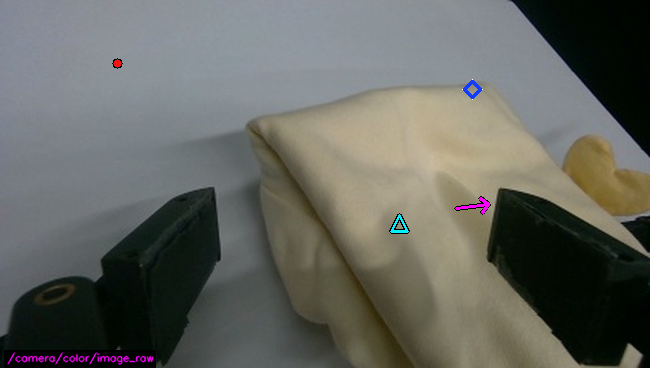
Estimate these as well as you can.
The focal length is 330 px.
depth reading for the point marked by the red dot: 136 millimeters.
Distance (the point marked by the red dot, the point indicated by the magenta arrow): 175 millimeters.
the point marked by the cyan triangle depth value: 113 millimeters.
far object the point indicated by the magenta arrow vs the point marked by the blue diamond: The point marked by the blue diamond.
